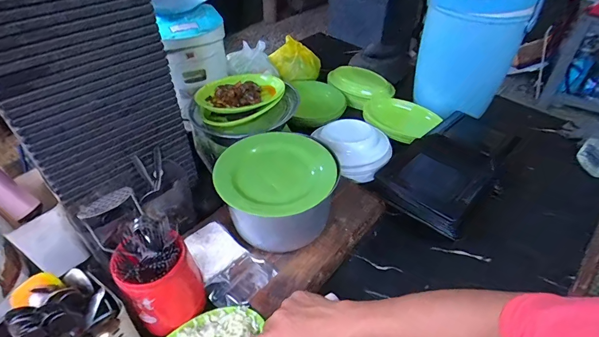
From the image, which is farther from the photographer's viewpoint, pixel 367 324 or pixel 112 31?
pixel 112 31

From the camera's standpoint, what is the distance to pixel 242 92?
88.3 centimetres

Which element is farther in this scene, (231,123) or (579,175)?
(579,175)

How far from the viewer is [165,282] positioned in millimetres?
529

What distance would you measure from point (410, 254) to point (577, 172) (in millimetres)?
572

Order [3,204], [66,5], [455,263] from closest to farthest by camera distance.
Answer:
[66,5] < [3,204] < [455,263]

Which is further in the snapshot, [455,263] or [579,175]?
[579,175]

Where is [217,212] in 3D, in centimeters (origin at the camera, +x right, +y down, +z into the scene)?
(-18.2, 9.7, 78.1)

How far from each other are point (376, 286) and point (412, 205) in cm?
20.2

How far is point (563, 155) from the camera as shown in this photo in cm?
95.2

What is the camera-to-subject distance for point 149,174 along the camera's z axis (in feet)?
2.268

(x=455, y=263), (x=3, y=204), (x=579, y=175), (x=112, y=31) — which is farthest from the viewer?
(x=579, y=175)

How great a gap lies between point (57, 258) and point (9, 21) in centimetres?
40.0

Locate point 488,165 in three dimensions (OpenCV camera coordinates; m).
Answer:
(0.450, -0.007, 0.836)

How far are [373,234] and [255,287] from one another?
0.278 metres

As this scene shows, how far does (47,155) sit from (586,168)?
1.231 metres

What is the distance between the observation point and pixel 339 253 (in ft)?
2.312

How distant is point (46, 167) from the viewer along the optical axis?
1.855 feet

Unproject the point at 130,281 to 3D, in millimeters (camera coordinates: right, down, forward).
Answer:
(-249, 166, 517)

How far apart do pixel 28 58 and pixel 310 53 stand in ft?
2.809

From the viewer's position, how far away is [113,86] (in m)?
0.587

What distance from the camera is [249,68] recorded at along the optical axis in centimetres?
113.3

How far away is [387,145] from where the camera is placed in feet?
3.077
